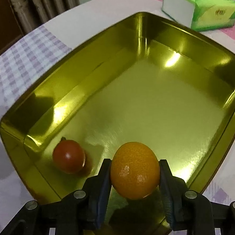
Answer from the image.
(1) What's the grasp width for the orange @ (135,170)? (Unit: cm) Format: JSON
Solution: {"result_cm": 3.1}
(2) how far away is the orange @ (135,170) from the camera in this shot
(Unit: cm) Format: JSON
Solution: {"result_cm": 9.4}
